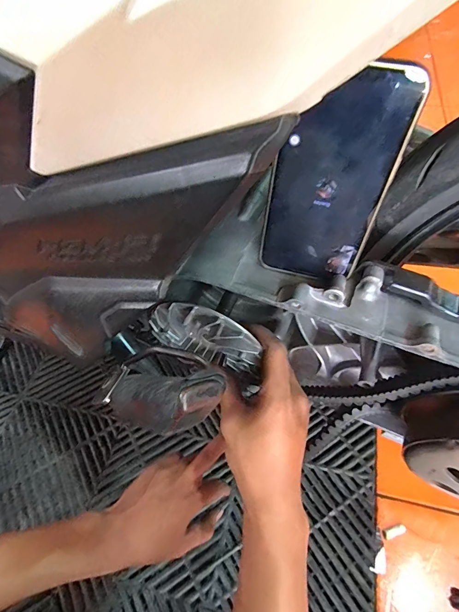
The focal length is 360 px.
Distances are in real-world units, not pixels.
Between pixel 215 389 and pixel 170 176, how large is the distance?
9.7 centimetres

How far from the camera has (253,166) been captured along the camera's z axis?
4.63 inches

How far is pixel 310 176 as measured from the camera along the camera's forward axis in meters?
0.227

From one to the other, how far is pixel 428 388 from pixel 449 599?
357mm

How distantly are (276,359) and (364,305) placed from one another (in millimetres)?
80

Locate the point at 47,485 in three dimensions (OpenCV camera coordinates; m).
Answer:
(-0.281, 0.277, 0.550)

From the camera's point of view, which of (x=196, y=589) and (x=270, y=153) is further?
(x=196, y=589)

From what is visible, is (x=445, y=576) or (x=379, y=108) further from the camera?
(x=445, y=576)

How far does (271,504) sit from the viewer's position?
0.272m

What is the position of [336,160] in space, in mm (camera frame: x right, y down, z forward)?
(65, -88, 216)

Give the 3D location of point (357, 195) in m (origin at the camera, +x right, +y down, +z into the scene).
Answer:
(0.083, -0.071, 0.229)

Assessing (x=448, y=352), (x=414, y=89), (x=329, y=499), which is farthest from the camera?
(x=329, y=499)

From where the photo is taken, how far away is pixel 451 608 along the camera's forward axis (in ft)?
1.439

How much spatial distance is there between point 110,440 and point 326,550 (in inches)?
14.10

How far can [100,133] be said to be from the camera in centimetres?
13.9

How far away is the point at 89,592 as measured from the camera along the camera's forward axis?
0.470 metres

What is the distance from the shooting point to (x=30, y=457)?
1.889 ft

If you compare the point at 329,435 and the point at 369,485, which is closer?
the point at 329,435

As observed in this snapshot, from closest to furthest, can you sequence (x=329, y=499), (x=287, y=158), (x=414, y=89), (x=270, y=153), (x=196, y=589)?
(x=270, y=153) → (x=414, y=89) → (x=287, y=158) → (x=196, y=589) → (x=329, y=499)

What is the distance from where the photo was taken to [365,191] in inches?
8.91

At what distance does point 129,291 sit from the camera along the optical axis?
190 mm

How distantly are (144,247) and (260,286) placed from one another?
136 millimetres

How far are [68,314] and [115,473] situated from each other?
1.397 ft
